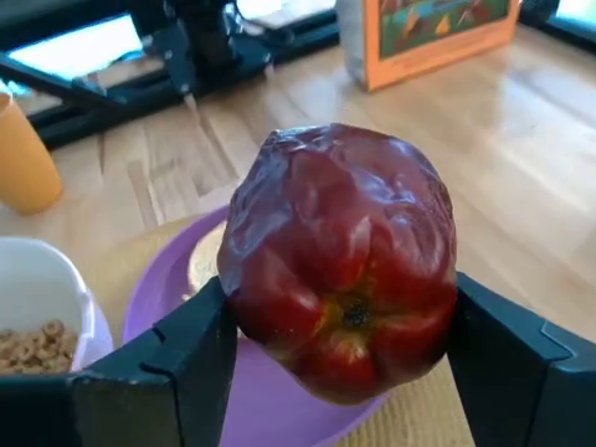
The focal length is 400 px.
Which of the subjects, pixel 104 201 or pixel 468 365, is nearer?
pixel 468 365

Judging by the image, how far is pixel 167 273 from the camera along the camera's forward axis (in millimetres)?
303

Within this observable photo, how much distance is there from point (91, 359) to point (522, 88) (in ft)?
1.499

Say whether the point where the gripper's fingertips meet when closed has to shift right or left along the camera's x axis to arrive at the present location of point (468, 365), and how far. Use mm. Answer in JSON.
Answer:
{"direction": "right", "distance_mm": 26}

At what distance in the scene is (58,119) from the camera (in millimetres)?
497

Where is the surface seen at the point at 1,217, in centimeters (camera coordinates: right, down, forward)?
(-30.7, -0.6, 41.4)

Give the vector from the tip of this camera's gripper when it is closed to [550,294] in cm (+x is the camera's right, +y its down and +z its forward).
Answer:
(15.9, 2.9, 15.9)

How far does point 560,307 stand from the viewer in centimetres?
26.1

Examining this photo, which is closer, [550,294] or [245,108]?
[550,294]

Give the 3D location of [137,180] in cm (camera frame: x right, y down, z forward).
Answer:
(-16.8, -4.5, 41.9)

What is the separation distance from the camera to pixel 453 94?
43.2 centimetres

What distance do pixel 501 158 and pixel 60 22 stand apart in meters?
0.734

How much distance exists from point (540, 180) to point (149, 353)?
1.174ft

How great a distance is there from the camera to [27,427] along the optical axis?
36 millimetres

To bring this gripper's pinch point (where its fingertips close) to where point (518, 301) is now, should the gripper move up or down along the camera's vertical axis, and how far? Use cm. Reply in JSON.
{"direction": "down", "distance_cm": 3.4}

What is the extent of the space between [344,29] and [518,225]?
271 millimetres

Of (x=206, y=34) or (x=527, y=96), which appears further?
(x=206, y=34)

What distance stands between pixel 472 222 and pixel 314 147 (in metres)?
0.264

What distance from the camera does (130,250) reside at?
353 mm

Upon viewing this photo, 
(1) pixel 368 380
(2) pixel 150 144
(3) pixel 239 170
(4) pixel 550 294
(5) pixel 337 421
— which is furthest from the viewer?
(2) pixel 150 144

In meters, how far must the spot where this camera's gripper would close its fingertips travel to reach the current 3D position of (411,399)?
0.163

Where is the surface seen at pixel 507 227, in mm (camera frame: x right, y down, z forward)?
(162, 3, 309)

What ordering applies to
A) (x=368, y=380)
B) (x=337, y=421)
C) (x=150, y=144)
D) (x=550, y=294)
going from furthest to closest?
(x=150, y=144) → (x=550, y=294) → (x=337, y=421) → (x=368, y=380)

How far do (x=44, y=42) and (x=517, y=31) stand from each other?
2.476ft

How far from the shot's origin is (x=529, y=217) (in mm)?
312

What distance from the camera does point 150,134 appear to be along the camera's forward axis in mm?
472

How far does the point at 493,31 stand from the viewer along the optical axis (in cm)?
46.3
